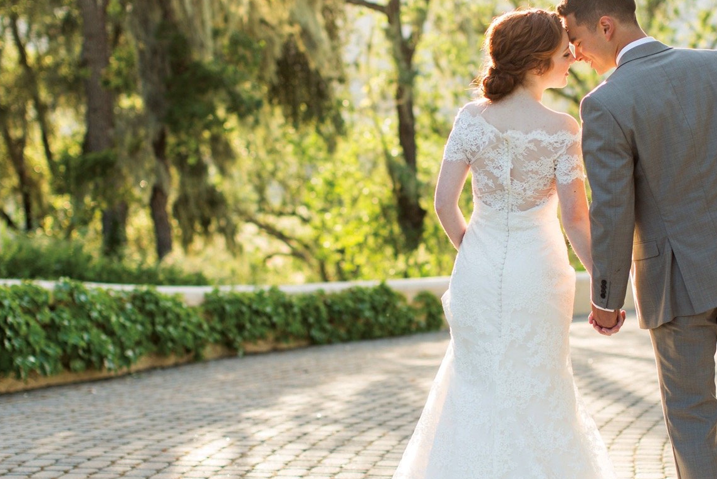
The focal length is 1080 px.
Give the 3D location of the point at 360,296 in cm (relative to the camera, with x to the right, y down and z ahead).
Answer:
(3, 66, 1274)

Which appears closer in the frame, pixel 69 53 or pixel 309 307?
pixel 309 307

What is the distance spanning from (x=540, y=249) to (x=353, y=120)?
731 inches

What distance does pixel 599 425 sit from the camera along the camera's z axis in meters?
6.46

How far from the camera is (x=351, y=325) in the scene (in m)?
12.5

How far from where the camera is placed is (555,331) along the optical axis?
12.0 feet

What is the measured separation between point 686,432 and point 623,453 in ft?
7.66

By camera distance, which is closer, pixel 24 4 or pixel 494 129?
pixel 494 129

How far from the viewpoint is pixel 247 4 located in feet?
54.7

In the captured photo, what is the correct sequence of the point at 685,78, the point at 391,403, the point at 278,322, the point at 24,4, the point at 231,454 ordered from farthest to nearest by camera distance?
the point at 24,4 → the point at 278,322 → the point at 391,403 → the point at 231,454 → the point at 685,78

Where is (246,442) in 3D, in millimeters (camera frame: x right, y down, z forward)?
(-643, 1169, 6280)

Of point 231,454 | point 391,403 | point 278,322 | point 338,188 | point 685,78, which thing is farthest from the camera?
point 338,188

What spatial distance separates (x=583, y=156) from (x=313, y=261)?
25.1 metres

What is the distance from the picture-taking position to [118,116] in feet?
54.7

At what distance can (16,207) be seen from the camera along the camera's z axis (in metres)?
22.4

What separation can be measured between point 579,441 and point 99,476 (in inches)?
109

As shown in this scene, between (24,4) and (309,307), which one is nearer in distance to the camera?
(309,307)

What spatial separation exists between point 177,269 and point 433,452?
34.3ft

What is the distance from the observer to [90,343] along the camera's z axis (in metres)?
9.00

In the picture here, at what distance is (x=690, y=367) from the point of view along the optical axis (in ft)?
11.4

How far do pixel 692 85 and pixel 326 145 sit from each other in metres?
15.5

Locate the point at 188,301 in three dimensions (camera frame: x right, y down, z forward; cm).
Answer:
(-165, 60, 1069)

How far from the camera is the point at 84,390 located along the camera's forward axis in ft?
28.3
